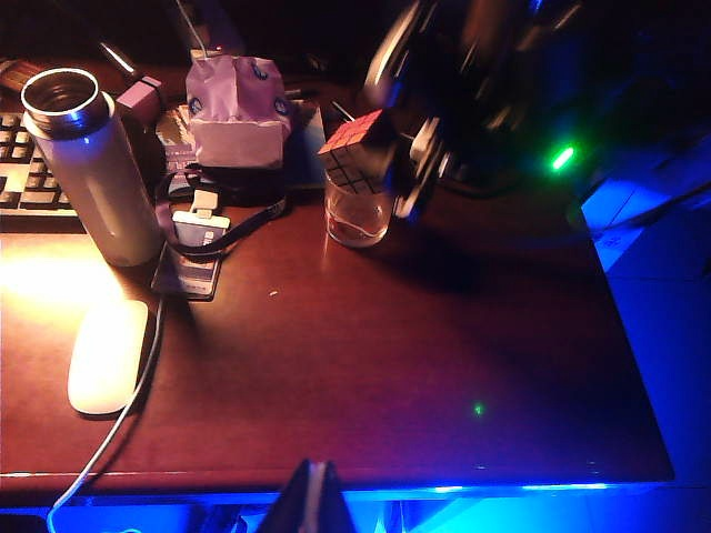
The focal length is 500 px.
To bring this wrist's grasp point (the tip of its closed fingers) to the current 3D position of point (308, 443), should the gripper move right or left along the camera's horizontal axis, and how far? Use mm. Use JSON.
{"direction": "left", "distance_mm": 42}

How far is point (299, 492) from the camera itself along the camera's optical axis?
0.282 feet

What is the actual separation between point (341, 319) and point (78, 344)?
0.809 feet

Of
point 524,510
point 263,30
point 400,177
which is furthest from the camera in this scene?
point 524,510

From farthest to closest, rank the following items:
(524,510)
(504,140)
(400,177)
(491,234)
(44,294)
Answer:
(524,510) → (491,234) → (44,294) → (400,177) → (504,140)

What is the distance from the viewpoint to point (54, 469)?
421 millimetres

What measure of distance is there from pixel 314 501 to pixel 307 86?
0.706m

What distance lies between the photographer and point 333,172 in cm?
50.2

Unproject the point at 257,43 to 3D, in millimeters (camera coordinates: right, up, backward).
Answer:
(-159, 331, -749)

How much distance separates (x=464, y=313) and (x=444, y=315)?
0.074ft

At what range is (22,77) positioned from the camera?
64.9 centimetres

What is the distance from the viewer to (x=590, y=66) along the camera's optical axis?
30.8cm

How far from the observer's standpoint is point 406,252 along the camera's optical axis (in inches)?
22.84

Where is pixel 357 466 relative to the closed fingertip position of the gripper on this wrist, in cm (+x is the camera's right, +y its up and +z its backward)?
(0.2, -13.8, -35.2)

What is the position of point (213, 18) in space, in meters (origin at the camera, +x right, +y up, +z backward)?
(-0.221, 0.365, -0.741)

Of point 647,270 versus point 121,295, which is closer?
point 121,295

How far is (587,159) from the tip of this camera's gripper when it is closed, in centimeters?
32.4

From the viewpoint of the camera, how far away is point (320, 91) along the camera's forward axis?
2.356 ft

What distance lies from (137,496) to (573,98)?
0.453m

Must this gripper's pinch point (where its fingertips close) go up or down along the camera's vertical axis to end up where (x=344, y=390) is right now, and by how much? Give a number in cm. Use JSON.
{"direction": "down", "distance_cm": 8.0}

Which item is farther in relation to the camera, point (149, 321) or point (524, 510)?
point (524, 510)

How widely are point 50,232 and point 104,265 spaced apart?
77 mm

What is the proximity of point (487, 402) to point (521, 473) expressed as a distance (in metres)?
0.068

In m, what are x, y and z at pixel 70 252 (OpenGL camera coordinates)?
(-0.312, 0.016, -0.537)

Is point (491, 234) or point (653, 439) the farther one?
point (491, 234)

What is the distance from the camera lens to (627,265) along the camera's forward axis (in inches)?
64.44

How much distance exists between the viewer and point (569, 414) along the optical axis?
0.490 m
